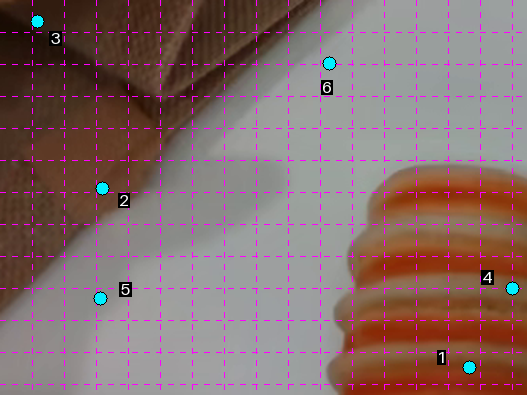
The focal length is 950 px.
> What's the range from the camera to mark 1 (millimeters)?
205 mm
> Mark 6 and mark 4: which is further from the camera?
Mark 6
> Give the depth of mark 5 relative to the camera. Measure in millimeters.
276 mm
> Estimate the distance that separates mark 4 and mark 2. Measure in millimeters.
133 mm
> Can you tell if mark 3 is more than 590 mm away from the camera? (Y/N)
N
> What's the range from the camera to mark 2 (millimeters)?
292 mm
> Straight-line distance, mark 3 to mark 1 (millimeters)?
184 mm
